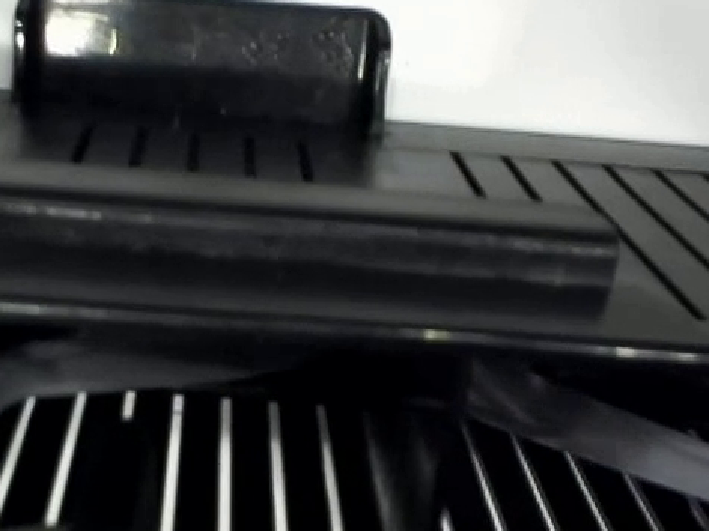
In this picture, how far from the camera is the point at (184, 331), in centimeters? Approximately 13.6cm.
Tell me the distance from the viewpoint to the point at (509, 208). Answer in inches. That's 6.3in.
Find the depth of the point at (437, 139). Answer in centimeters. The camera is 22.8cm from the point at (437, 139).
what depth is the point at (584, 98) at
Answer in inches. 9.7in, roughly.
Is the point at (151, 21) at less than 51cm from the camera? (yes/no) yes
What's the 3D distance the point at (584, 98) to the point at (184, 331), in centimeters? They're about 13.8cm apart.
